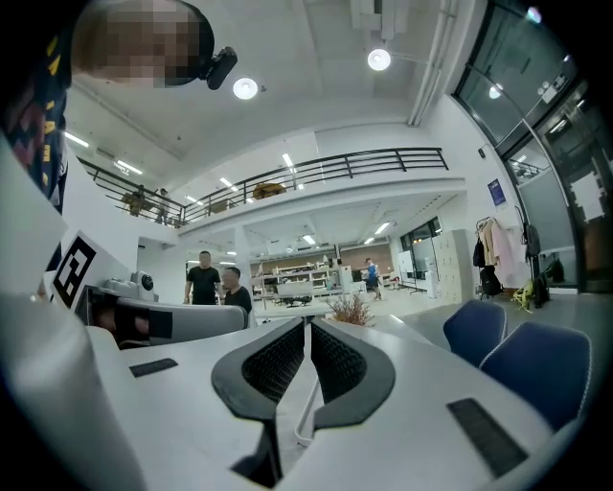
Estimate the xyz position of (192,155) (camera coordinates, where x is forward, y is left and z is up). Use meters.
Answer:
(3.657, 3.933, 3.159)

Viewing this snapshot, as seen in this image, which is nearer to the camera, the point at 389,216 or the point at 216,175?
the point at 389,216

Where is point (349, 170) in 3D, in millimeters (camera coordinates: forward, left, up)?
(2937, -933, 1747)

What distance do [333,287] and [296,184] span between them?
241.3cm

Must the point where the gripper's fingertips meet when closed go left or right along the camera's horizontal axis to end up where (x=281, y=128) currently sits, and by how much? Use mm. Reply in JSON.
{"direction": "left", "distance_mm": 712}

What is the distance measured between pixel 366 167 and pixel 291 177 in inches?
71.63

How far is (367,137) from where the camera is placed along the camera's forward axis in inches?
123.08

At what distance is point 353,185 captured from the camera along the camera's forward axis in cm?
259.1

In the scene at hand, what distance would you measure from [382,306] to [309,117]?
18.712 ft

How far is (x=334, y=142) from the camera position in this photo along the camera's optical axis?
328.9cm

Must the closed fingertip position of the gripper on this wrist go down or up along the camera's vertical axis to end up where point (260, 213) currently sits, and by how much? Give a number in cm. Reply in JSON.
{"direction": "up", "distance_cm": 81.8}

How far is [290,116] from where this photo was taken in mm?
3081

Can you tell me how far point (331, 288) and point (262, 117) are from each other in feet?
15.47

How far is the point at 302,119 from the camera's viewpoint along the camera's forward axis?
3117mm

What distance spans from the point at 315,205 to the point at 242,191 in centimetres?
228.9

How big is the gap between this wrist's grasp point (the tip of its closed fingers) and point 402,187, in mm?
3303

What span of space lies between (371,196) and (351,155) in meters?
1.22

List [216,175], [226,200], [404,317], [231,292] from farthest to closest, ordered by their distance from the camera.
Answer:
[216,175], [226,200], [404,317], [231,292]

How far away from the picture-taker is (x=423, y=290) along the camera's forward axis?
169.40 inches

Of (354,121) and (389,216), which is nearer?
(354,121)

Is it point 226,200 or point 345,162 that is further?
point 226,200

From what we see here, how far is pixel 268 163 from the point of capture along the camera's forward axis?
5.23 metres

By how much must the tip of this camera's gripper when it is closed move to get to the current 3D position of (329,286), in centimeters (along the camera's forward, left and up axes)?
(270.7, -45.8, -70.3)

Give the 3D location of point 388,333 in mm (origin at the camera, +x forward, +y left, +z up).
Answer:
(650, -433, -453)

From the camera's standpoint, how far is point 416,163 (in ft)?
8.80

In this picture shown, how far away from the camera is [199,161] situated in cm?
378.9

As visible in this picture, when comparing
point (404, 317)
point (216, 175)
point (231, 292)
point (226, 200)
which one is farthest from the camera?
point (216, 175)
